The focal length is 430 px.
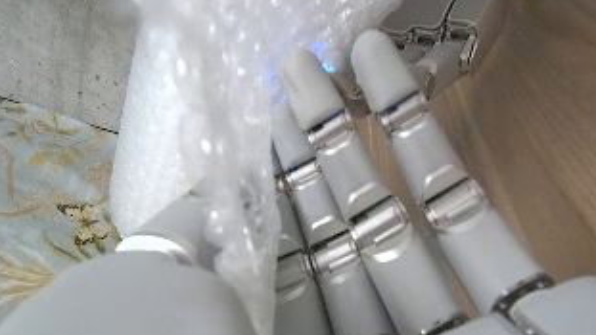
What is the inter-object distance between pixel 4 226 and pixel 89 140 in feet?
0.754

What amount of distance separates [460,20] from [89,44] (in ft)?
2.520

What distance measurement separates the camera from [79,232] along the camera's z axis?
592 mm

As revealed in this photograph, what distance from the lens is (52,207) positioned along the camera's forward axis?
0.612 m

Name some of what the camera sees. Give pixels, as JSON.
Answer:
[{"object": "sheet", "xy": [273, 4]}]

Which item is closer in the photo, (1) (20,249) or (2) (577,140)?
(2) (577,140)

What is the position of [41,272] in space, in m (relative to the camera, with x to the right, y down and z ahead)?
(-0.310, 0.121, 0.522)

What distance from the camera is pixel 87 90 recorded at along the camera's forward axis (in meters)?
0.894

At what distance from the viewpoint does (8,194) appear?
0.605 meters

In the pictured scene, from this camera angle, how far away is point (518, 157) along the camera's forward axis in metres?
0.322

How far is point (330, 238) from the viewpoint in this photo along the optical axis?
11.4cm

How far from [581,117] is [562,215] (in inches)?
2.51

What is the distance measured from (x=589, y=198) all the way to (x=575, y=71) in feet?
0.322

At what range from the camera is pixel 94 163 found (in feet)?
2.345

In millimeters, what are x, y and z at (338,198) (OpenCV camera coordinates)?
(11, 8, 117)

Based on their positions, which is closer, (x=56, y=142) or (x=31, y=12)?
(x=56, y=142)

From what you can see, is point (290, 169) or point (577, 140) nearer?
point (290, 169)

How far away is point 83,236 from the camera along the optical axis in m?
0.588
